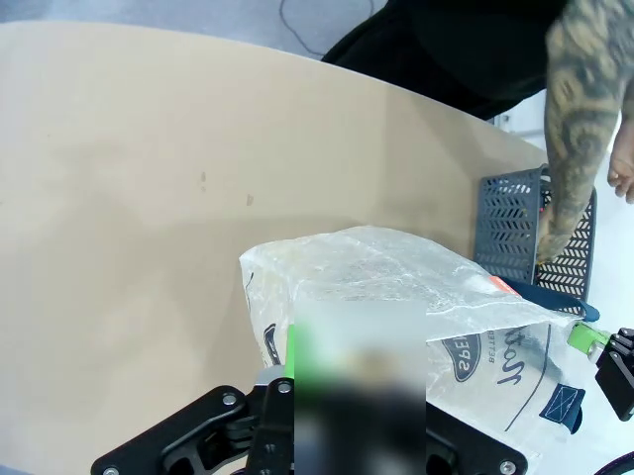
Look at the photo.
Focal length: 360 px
Straight-line distance, the surface at (127, 185) to the surface at (408, 377) (cm)? Just the number.
25.5
Straight-line distance, the surface at (72, 51) to the surface at (484, 168) (cm)? Just the number.
47.5
Straight-line distance, the surface at (94, 326) to the surface at (316, 29) (cm)? Just the number.
147.5
For this image, determine the depth of the surface at (408, 377). [cm] Just the number.
9.1
So how far away from us is the surface at (94, 326) in this picture (cm)? Just the number.
24.5
Please report the distance between the lens and the surface at (72, 51). [cm] Just the number.
21.2
What distance separates the surface at (127, 185) from the camera (cm)? Just the number.
25.0
Do you think the surface at (484, 168) or the surface at (316, 29) is closer to the camera?
surface at (484, 168)
